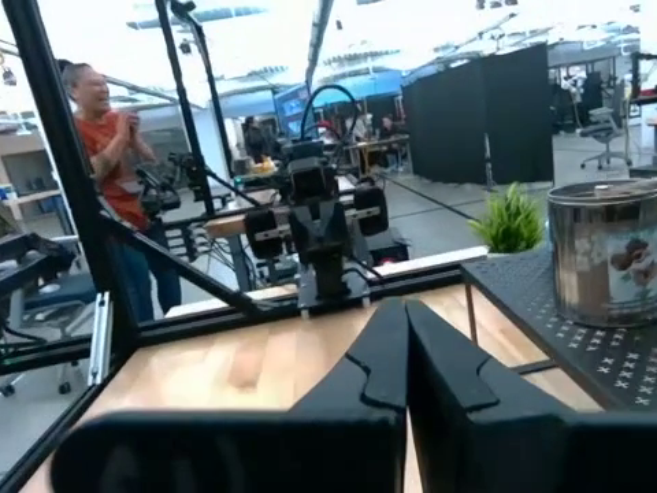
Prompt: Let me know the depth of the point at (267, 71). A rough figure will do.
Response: Its depth is about 4.85 m.

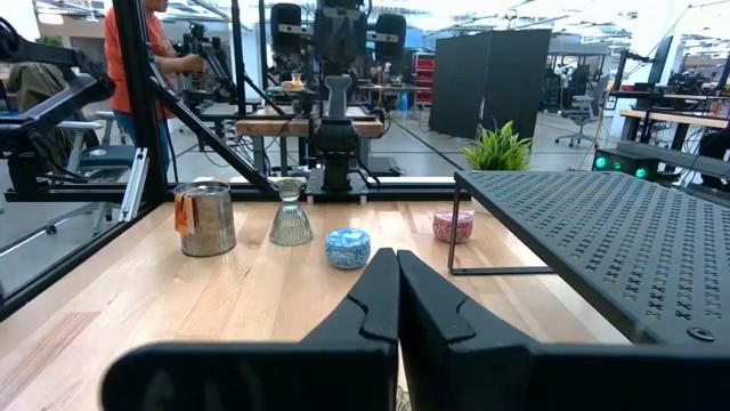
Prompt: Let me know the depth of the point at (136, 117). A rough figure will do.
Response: Its depth is about 0.68 m.

